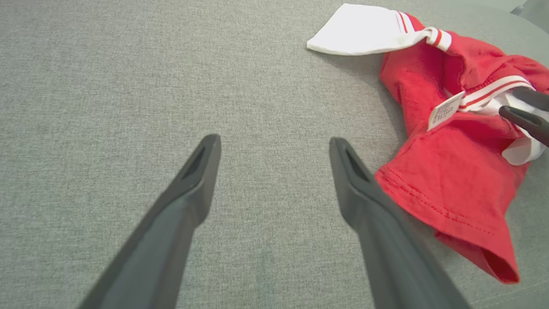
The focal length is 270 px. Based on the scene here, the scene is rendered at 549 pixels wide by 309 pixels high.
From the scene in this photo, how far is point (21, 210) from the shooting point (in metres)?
0.15

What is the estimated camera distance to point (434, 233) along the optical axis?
216mm

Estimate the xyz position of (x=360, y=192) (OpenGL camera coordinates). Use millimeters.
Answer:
(24, -11, -80)

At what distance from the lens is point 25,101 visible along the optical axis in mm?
174

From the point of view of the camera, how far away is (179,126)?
196 millimetres

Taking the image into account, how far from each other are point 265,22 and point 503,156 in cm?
26.2

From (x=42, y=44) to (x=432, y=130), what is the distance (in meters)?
0.32

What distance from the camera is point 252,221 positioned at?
7.29 inches

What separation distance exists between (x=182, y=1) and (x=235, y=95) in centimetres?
13.1

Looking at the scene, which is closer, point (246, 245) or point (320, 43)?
point (246, 245)

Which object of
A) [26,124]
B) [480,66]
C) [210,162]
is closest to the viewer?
[210,162]

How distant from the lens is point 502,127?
234mm

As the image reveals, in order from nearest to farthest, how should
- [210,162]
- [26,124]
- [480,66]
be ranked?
[210,162] → [26,124] → [480,66]

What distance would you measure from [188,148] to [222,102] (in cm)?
4.8

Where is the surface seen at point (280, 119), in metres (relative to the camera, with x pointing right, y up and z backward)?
(0.004, 0.029, -0.221)

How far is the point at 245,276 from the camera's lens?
0.572ft

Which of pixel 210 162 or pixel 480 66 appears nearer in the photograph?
pixel 210 162

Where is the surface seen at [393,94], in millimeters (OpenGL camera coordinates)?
(114, 58, -260)

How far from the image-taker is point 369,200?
77 mm

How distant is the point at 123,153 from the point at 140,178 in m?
0.02

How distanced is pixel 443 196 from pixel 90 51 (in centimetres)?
29.0

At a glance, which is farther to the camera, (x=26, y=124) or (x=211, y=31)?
(x=211, y=31)

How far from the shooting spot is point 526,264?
0.791 feet
